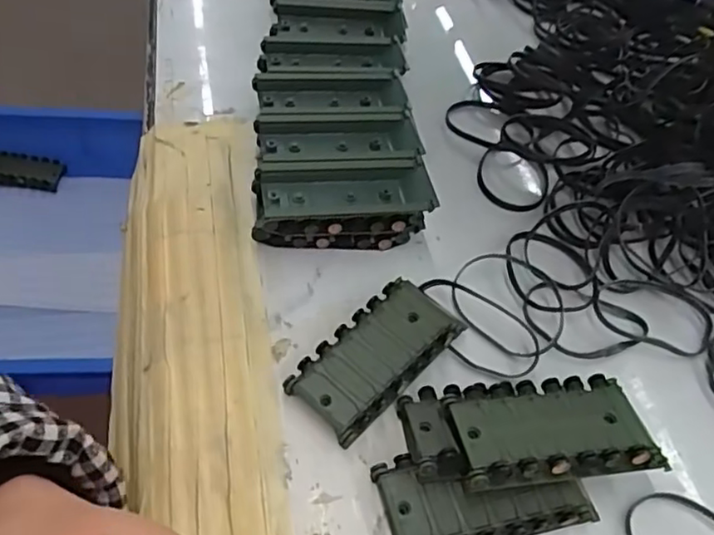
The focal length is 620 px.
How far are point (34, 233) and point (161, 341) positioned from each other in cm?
47.6

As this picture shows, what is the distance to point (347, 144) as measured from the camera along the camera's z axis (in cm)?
38.7

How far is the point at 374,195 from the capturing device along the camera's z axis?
0.365m

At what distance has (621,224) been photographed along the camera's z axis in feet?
1.326

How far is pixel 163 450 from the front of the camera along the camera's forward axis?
272 mm

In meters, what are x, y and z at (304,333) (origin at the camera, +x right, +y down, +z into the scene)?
(-0.028, 0.035, 0.330)

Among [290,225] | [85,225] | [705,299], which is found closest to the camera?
[290,225]

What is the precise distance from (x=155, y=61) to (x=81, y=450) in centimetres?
33.6

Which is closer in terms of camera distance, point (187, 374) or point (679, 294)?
point (187, 374)

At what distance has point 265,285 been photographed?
1.133 feet

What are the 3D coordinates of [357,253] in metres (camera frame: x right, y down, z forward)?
(0.000, -0.008, 0.371)

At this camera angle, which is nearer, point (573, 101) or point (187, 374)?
point (187, 374)

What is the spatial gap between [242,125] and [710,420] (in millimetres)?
329

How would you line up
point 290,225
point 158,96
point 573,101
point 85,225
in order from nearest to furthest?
point 290,225, point 158,96, point 573,101, point 85,225

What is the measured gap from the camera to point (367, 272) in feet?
1.175

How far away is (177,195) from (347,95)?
0.134 m

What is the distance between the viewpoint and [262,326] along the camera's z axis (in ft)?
1.075

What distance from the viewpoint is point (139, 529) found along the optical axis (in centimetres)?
17.2

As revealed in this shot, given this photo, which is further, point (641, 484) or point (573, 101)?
point (573, 101)

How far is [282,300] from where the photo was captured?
1.118 ft

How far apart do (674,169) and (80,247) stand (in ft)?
1.929

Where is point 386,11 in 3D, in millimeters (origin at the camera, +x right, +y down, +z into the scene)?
(23, -203, 496)

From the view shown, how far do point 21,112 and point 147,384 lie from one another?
0.569 m
